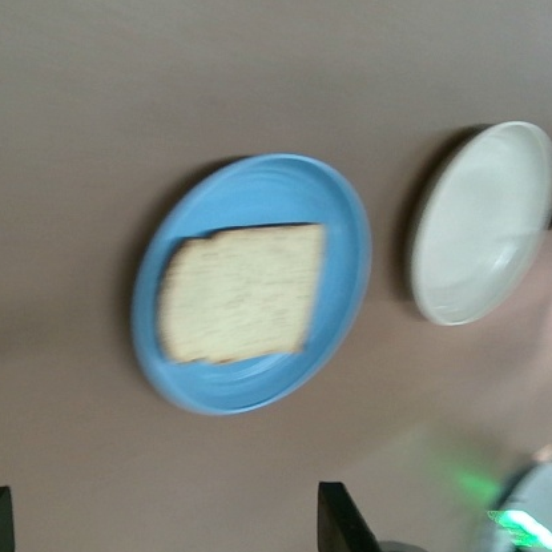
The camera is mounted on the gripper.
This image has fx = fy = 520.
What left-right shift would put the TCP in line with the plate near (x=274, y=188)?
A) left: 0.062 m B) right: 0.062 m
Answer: B) right: 0.062 m
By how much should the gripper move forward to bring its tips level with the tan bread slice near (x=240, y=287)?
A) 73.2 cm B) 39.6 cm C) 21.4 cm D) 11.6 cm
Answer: C) 21.4 cm
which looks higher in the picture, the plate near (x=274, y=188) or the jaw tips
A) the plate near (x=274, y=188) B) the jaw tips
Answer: A) the plate near (x=274, y=188)
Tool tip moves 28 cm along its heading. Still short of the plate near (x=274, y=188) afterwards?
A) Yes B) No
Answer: B) No
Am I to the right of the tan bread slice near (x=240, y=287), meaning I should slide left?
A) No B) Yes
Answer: A) No
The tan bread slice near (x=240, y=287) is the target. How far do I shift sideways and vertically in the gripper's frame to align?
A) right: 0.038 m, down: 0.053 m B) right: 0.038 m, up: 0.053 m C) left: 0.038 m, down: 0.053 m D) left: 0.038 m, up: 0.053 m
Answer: B) right: 0.038 m, up: 0.053 m
